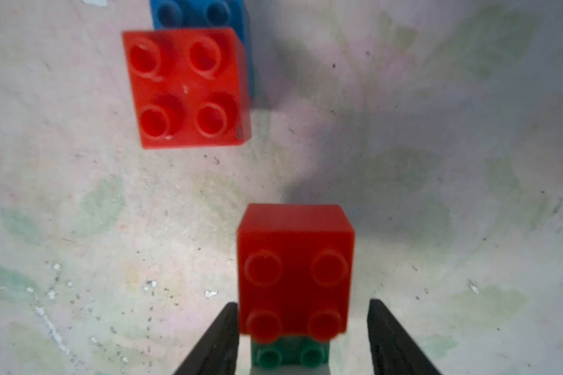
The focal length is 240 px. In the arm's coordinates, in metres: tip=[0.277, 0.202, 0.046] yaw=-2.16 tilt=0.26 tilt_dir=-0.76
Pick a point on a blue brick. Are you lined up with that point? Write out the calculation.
Blue brick: pixel (201, 10)
Where the gripper would land: (295, 258)
Offset right in the image ≈ -0.034 m
Offset up in the image ≈ 0.103 m
Image right, in the arm's axes = (cos(yaw), sin(yaw)) = (cos(-2.16), sin(-2.16)) = (-0.556, -0.831)
Image up, in the arm's axes = (-sin(yaw), cos(yaw)) = (0.831, -0.556)
Move = offset right × image right + offset up × image up = -0.034 × (-0.556, -0.831) + 0.103 × (0.831, -0.556) = (0.104, -0.029) m
Goal = tip + move = (0.277, 0.202) + (0.104, -0.029) = (0.381, 0.173) m
Distance to move = √(0.104² + (-0.029)²) = 0.108 m
Lined up (within 0.02 m)? 0.108 ≥ 0.02, so no
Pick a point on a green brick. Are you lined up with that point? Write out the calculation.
Green brick: pixel (293, 350)
Where the gripper would land: (295, 258)
Offset right in the image ≈ -0.001 m
Offset up in the image ≈ -0.011 m
Image right, in the arm's axes = (cos(yaw), sin(yaw)) = (cos(-2.16), sin(-2.16)) = (-0.556, -0.831)
Image up, in the arm's axes = (-sin(yaw), cos(yaw)) = (0.831, -0.556)
Move = offset right × image right + offset up × image up = -0.001 × (-0.556, -0.831) + (-0.011) × (0.831, -0.556) = (-0.009, 0.007) m
Goal = tip + move = (0.277, 0.202) + (-0.009, 0.007) = (0.268, 0.209) m
Distance to move = √((-0.009)² + 0.007²) = 0.011 m
Lined up (within 0.02 m)? 0.011 < 0.02, so yes
